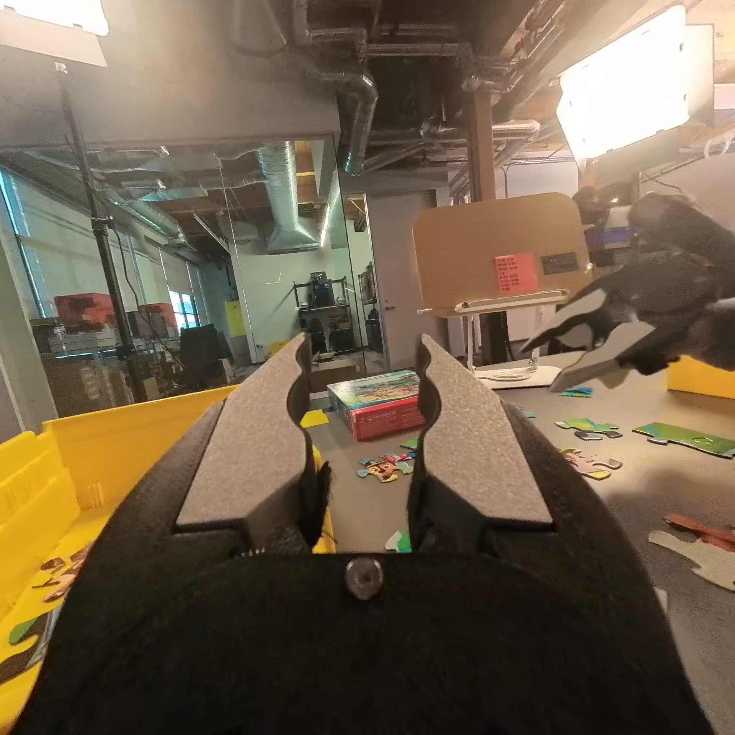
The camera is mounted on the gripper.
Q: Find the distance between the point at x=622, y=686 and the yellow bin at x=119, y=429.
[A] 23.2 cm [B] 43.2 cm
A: B
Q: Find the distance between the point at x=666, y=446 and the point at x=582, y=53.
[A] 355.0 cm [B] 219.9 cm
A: A
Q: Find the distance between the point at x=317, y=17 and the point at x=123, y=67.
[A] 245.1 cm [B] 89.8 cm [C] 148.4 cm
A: C
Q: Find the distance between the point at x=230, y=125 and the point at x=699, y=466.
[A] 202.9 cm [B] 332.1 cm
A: B
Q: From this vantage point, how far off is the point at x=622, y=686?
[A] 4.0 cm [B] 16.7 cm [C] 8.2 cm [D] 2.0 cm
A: A
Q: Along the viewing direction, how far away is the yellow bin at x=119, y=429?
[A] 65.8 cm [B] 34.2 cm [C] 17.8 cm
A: B
